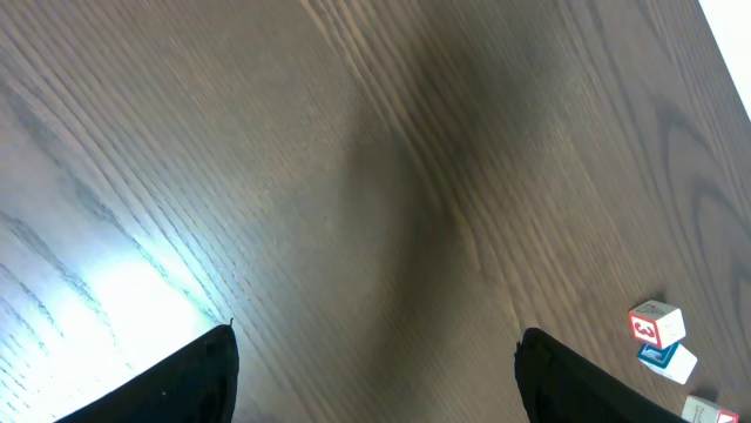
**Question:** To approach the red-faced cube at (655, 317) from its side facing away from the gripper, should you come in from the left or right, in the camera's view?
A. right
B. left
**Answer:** A

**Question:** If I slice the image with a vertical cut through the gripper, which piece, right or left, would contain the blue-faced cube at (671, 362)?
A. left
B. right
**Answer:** B

